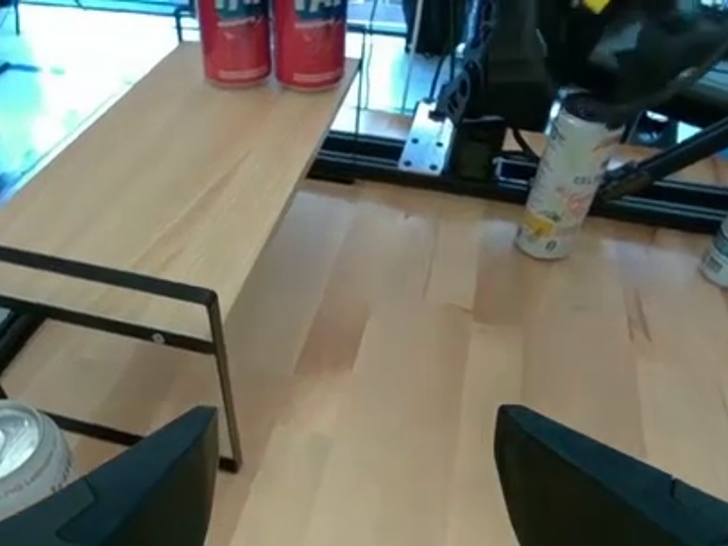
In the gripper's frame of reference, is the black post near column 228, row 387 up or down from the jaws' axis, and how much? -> Down 10.2 cm.
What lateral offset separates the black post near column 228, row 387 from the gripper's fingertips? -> Left 5.5 cm.
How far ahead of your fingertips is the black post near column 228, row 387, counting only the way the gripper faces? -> ~23.0 cm.
